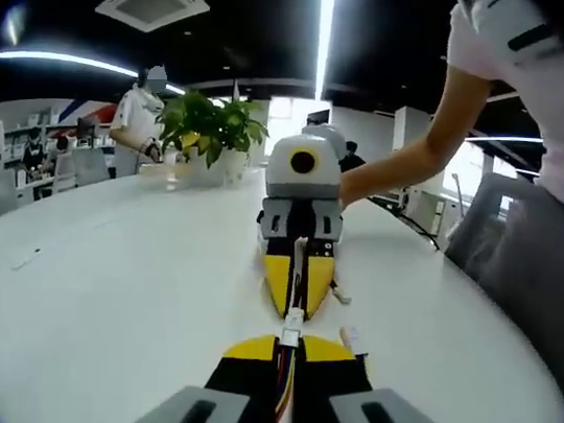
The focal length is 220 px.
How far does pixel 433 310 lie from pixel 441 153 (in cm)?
26.8

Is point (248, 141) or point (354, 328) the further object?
point (248, 141)

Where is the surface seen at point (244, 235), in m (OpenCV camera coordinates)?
(-0.050, 0.032, 0.292)

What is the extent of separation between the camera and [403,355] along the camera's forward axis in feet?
0.337

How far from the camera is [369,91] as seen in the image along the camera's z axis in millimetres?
4297

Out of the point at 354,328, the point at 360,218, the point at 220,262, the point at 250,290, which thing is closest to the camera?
the point at 354,328

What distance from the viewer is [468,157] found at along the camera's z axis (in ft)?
10.831

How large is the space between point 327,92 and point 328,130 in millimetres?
5647

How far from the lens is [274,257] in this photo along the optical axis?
6.54 inches

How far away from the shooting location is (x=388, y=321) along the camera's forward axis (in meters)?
0.139

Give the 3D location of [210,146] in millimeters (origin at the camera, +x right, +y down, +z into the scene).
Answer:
(-201, -185, 580)

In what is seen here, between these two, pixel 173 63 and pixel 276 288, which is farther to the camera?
pixel 173 63

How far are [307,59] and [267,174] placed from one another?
443.0cm

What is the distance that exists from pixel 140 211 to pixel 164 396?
378mm

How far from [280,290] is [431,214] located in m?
4.400

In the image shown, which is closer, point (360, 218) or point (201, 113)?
point (360, 218)

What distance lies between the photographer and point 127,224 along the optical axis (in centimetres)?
29.1

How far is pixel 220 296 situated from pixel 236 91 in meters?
2.263

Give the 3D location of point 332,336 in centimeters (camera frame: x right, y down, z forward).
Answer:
(3.3, 8.1, 12.4)

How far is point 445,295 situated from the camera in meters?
0.171

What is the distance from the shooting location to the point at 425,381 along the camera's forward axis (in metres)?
0.078

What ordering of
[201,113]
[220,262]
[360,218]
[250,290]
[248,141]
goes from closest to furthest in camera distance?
[250,290] < [220,262] < [360,218] < [201,113] < [248,141]

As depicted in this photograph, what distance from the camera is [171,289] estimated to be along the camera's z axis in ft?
0.510
